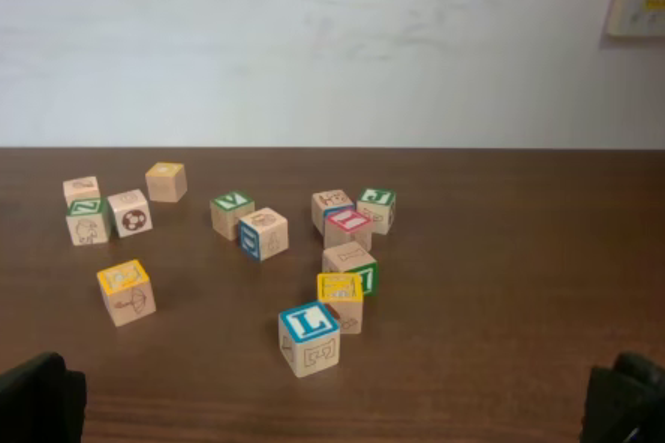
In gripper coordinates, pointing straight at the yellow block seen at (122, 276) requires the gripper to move down.
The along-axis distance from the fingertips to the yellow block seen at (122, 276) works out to 8.7 in.
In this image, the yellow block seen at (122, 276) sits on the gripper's left.
